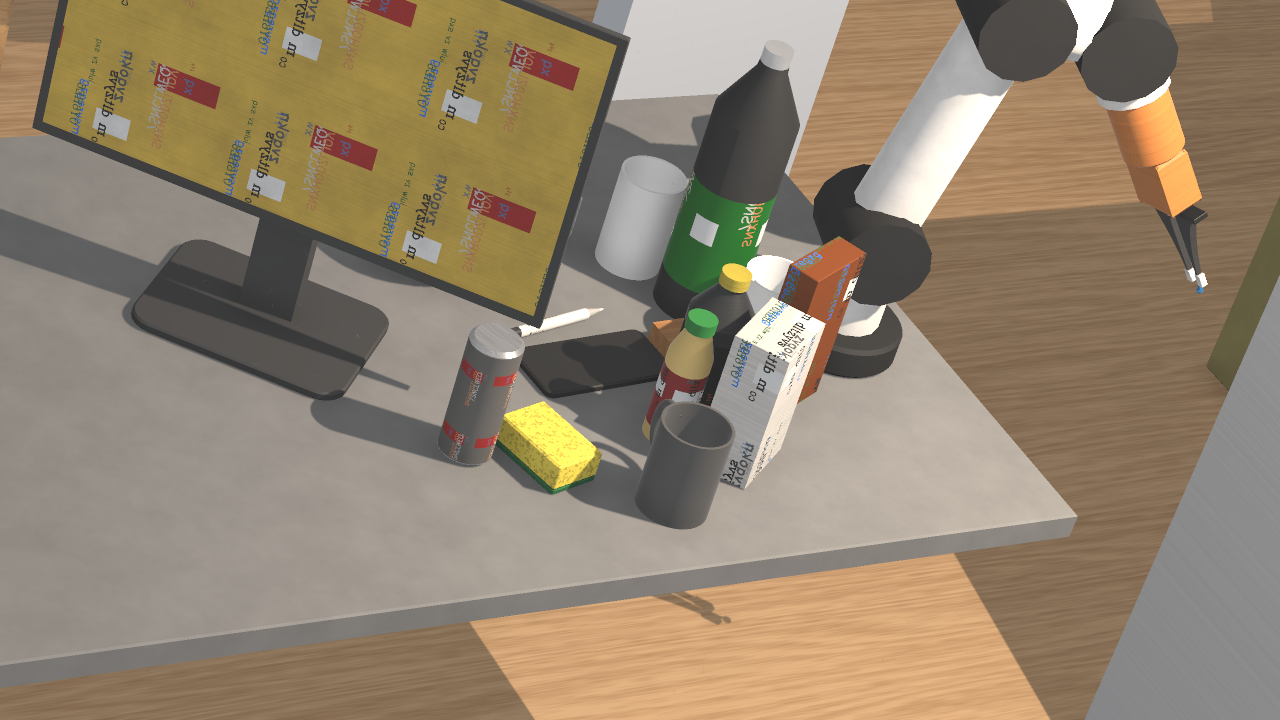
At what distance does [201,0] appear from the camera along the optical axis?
353.7 cm

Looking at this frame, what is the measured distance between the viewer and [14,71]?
5.248 meters

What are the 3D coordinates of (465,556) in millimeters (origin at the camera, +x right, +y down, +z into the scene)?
(-159, 179, 3494)

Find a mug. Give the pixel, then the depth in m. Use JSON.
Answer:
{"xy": [683, 463], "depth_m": 3.570}

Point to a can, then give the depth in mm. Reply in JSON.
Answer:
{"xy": [481, 394], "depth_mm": 3554}

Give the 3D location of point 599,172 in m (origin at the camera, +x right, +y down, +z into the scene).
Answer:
(-0.043, -0.199, 4.090)

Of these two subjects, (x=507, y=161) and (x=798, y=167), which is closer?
(x=507, y=161)

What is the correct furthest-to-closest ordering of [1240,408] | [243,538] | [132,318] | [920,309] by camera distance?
[920,309]
[1240,408]
[132,318]
[243,538]

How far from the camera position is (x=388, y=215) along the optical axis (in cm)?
359.7

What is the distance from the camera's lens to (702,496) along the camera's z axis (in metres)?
3.598

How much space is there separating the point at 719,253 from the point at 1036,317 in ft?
5.452

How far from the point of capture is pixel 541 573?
11.494 ft

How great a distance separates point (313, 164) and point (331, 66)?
10.7 cm

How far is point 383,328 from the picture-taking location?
373.3cm

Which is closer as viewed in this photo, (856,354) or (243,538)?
(243,538)

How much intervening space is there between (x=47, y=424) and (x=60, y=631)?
286 mm

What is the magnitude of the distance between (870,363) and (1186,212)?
356 millimetres

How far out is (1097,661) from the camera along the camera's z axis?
4.817m

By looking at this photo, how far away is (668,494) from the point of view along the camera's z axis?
11.786ft
